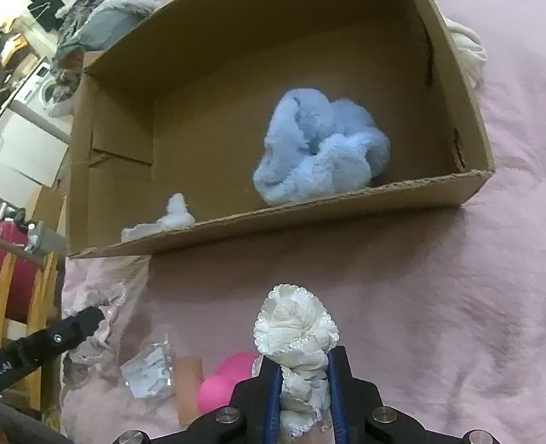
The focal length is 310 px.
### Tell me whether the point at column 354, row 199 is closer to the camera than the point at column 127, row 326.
yep

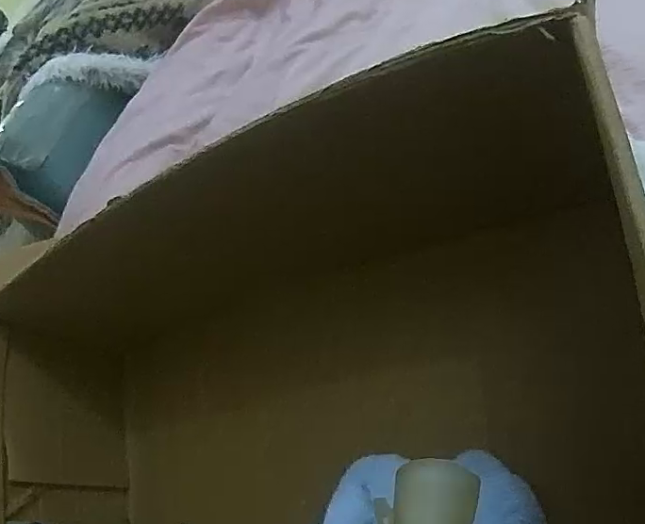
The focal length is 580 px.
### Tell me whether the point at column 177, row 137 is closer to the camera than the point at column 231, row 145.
nope

